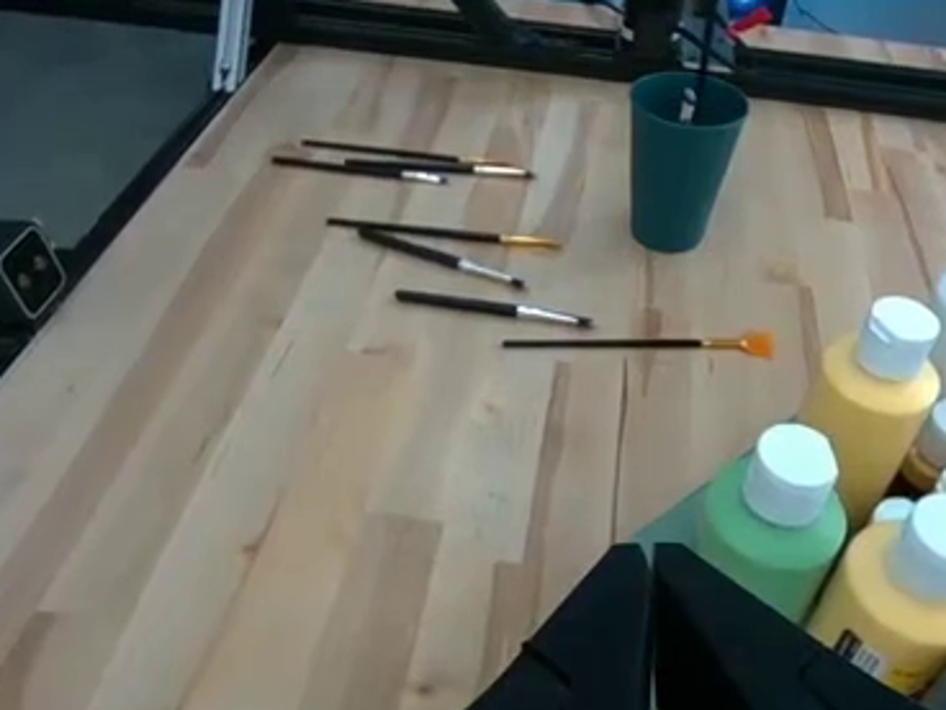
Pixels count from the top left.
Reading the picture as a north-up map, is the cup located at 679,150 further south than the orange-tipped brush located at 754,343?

no

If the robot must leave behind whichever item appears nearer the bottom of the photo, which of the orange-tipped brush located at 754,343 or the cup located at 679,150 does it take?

the cup

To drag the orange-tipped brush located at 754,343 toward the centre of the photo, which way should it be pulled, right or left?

left

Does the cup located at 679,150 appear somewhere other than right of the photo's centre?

no

